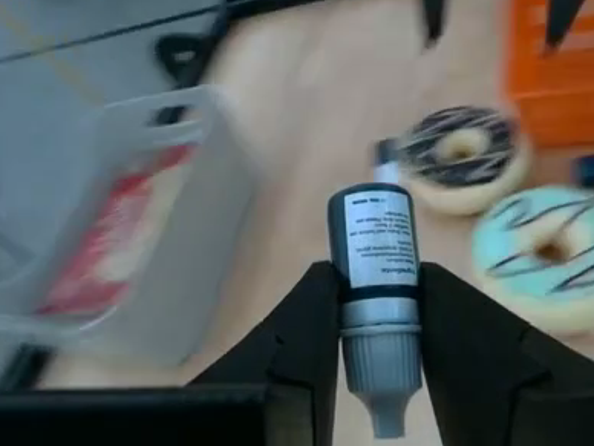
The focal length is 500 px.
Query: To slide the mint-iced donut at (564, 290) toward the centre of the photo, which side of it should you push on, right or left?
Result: Right
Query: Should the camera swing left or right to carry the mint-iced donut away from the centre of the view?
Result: Left
